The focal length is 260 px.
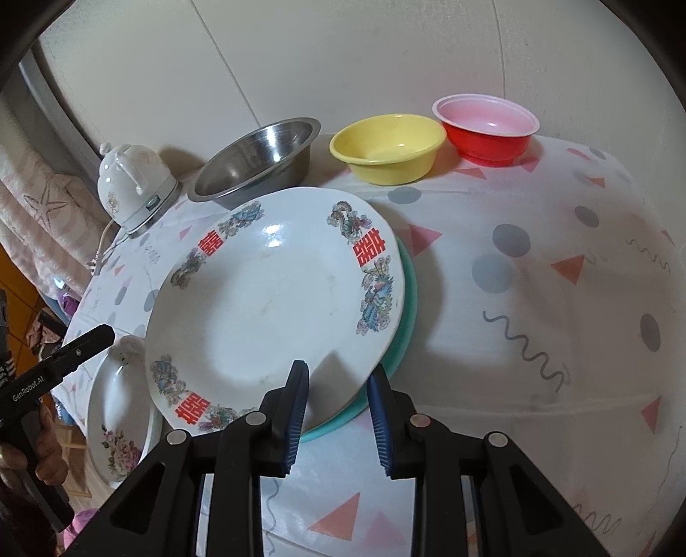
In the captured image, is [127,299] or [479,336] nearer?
[479,336]

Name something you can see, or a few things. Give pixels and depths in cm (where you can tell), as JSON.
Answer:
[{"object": "teal plate", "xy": [405, 325]}, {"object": "desk", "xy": [535, 300], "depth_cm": 13.6}]

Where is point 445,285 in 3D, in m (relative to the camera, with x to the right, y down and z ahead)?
(0.070, -0.009, 0.163)

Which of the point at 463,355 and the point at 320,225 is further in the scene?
the point at 320,225

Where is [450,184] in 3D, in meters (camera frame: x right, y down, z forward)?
(0.104, -0.106, 0.212)

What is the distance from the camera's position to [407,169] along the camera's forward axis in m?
0.206

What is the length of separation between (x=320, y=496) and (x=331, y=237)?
0.552 ft

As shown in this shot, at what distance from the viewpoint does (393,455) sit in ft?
0.218

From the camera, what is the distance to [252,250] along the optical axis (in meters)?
0.214

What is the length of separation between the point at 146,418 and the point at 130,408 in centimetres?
3.6

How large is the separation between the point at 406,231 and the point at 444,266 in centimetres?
4.4

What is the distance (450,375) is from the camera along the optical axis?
5.27 inches

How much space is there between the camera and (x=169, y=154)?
0.414m

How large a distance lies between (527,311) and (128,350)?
0.352 m

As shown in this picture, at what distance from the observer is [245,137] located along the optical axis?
0.308 metres

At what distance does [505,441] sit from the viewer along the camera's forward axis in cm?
6.3

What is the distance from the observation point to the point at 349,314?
15.0cm

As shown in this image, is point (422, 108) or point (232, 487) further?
point (422, 108)
